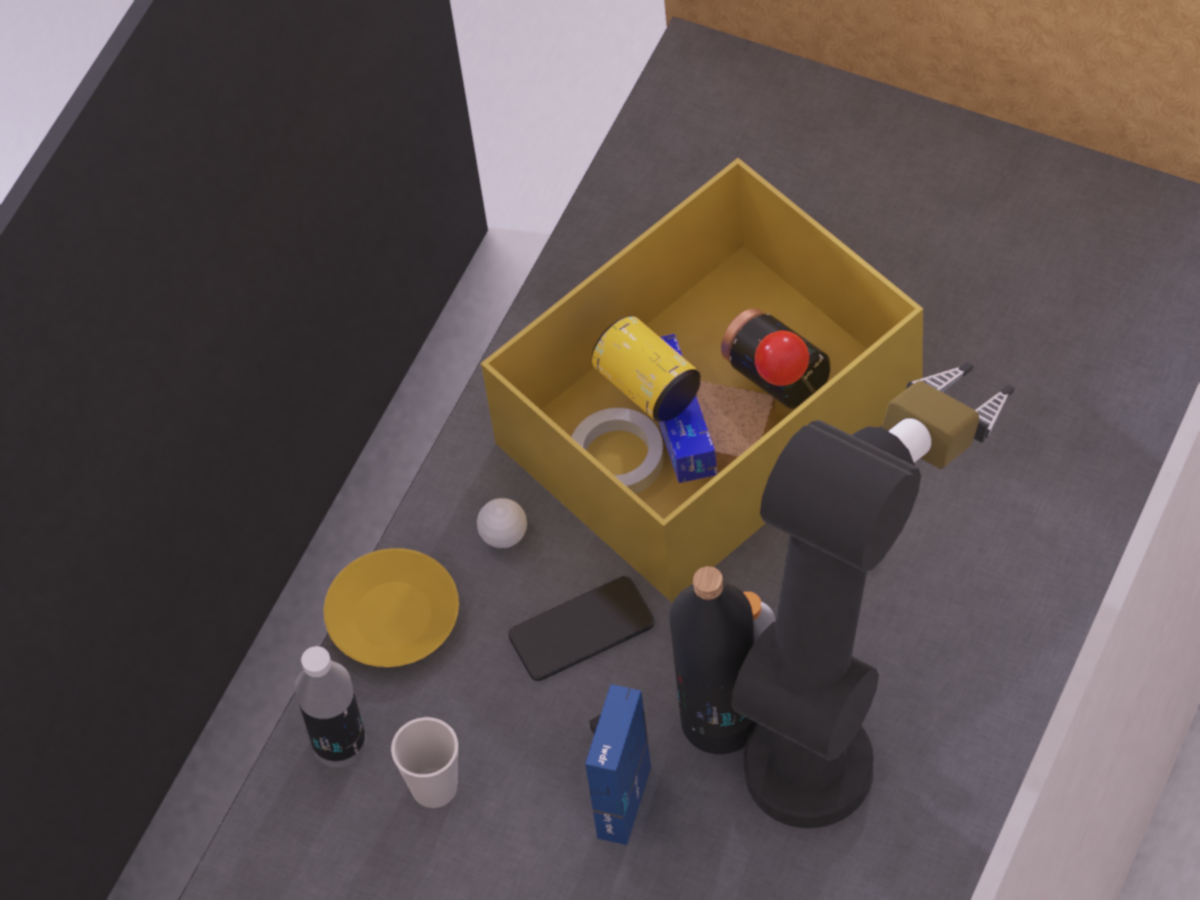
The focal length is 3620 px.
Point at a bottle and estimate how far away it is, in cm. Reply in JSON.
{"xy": [330, 709], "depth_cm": 388.9}
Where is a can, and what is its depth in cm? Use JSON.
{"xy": [646, 369], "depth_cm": 405.9}
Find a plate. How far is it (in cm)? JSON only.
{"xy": [391, 607], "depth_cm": 410.1}
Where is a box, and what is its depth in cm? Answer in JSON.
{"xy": [618, 764], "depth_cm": 378.1}
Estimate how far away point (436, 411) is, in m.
5.039
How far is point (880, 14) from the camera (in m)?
4.338
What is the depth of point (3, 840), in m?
4.305
